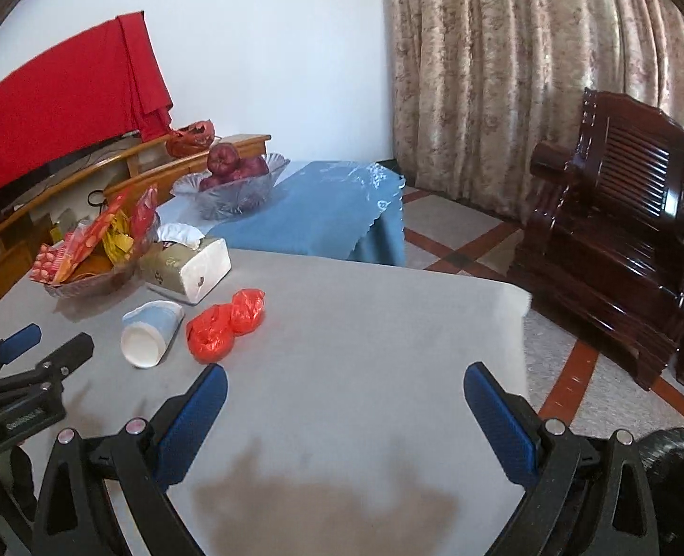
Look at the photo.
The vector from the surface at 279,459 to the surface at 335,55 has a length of 2.25 m.
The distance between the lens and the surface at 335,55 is 1.62 m.
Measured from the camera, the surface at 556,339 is 0.83 m away.
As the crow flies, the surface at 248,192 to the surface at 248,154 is 0.87 m.
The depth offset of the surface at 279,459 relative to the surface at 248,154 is -1.05 m.
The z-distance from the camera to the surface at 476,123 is 1.58 m.
